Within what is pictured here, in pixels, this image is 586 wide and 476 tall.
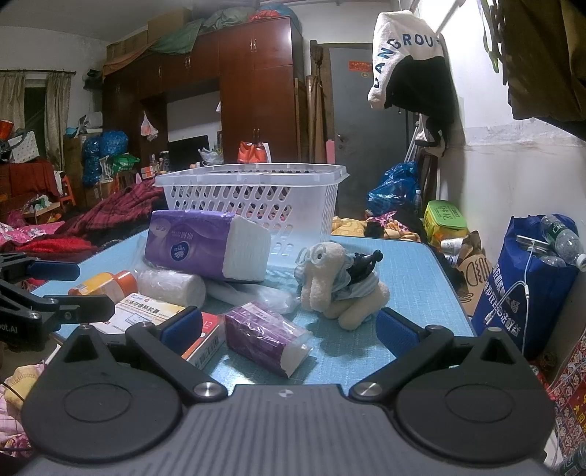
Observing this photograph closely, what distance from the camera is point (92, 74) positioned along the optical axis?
256.3 centimetres

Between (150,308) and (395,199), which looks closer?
(150,308)

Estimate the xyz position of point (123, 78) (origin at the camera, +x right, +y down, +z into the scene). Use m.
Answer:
(-2.110, -2.114, 2.518)

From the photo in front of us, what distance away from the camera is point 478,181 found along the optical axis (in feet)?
3.025

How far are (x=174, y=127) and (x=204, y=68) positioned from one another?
1.048 m

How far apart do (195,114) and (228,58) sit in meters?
0.962

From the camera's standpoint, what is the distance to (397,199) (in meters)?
1.516

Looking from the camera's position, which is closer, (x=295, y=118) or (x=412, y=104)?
(x=412, y=104)

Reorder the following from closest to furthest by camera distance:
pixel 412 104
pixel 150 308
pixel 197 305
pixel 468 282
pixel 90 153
1. pixel 150 308
2. pixel 197 305
3. pixel 468 282
4. pixel 412 104
5. pixel 90 153

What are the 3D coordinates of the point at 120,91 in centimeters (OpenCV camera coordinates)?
(-216.6, -196.9, 259.0)

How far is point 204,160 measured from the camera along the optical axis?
2766 mm

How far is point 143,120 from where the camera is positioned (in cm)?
272.4

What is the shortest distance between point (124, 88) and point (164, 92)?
0.702 metres

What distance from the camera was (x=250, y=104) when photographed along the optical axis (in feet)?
7.794

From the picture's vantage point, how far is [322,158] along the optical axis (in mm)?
2724

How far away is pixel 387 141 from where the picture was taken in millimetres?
2503

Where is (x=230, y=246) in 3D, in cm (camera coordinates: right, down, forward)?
(-5.7, 0.1, 25.8)

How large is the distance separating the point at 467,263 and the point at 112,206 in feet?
5.766

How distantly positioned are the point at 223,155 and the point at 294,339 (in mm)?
2707

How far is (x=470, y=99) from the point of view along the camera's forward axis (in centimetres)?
88.2

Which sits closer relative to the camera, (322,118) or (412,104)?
(412,104)

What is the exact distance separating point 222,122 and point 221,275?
104.12 inches

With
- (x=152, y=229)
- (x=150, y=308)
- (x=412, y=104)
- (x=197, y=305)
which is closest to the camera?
(x=150, y=308)
